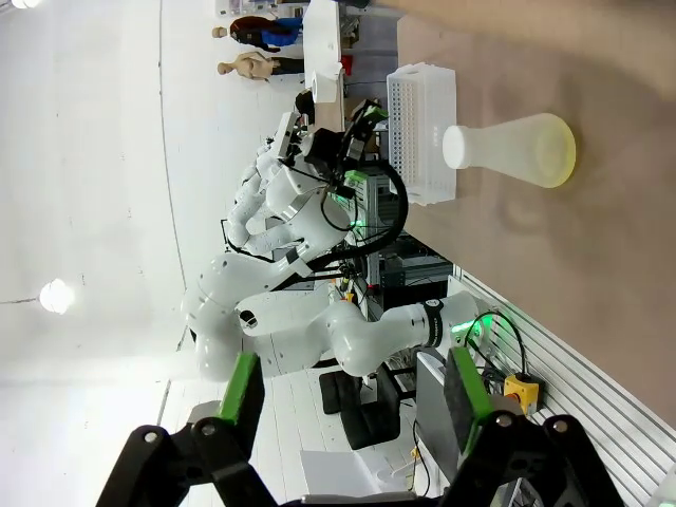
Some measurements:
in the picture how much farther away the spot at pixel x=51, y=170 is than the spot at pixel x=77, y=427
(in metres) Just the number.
0.78
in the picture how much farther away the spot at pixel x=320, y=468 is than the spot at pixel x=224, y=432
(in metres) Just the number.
1.16
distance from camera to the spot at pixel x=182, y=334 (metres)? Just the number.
5.03
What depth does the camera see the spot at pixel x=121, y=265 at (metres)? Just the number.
4.84
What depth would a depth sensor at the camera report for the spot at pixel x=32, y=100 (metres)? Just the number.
3.59
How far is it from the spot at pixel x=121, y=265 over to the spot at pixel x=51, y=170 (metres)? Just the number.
1.73
